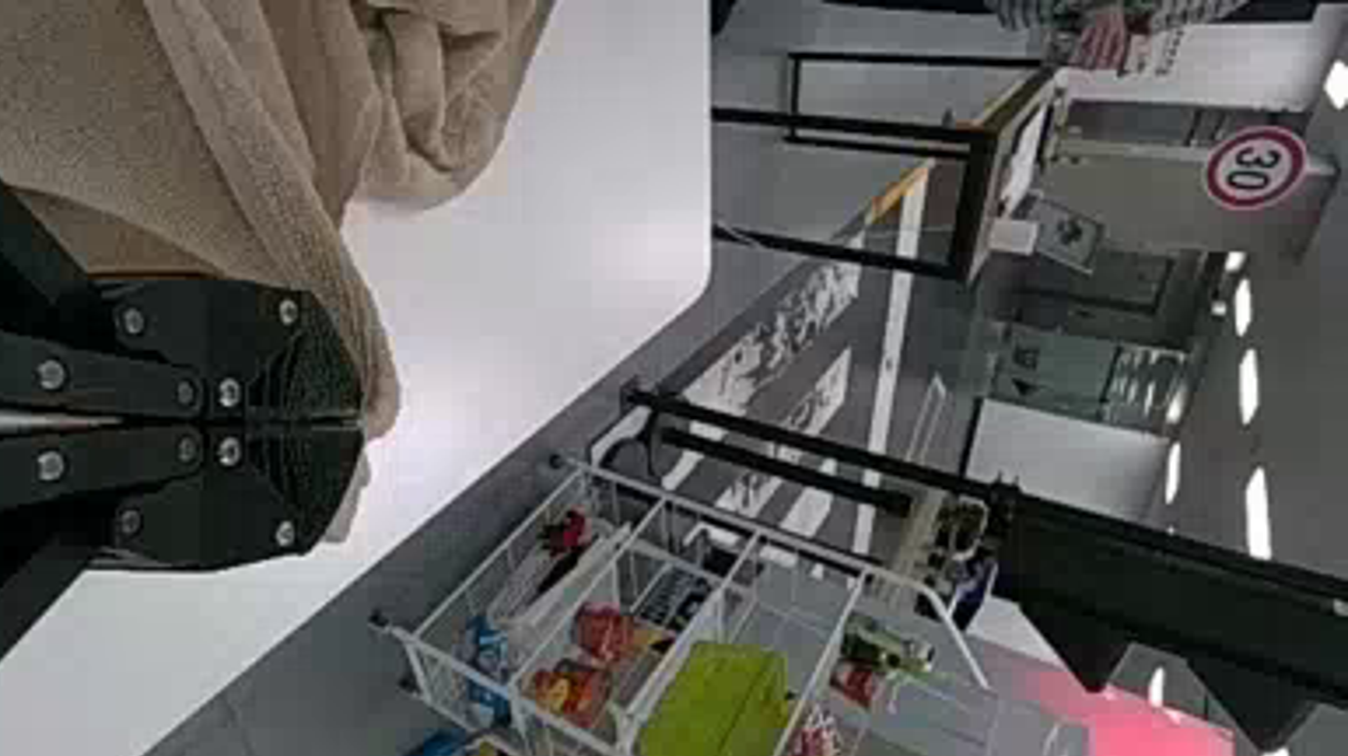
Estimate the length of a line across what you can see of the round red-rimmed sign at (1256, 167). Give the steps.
True size ≈ 48.1 cm
Opposite edges: (1256, 127), (1256, 208)
Apparent size = 208 - 127 = 81 px
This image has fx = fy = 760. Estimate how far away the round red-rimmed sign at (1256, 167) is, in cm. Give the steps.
Distance from the camera = focal length * true size / apparent size = 760 * 48.1 / 81 = 451.3 cm
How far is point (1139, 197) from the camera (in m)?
6.979
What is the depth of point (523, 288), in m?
0.630
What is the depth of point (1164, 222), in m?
7.095
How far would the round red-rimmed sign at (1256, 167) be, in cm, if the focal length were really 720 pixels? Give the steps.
Distance from the camera = focal length * true size / apparent size = 720 * 48.1 / 81 = 427.6 cm
